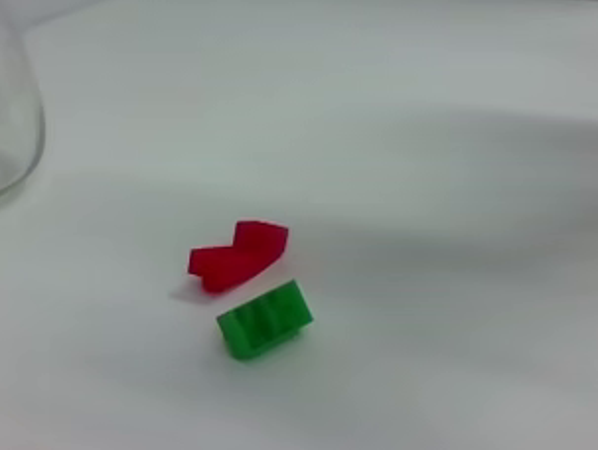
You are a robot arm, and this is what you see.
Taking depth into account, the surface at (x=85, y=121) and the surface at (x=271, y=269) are 8.0 inches apart.
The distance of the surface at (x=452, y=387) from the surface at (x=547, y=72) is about 14.4 inches.
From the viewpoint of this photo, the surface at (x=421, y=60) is 28.7 inches away.
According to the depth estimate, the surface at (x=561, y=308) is 17.0 inches from the camera.
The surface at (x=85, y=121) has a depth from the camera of 24.5 inches.
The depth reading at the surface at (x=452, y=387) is 15.0 inches.
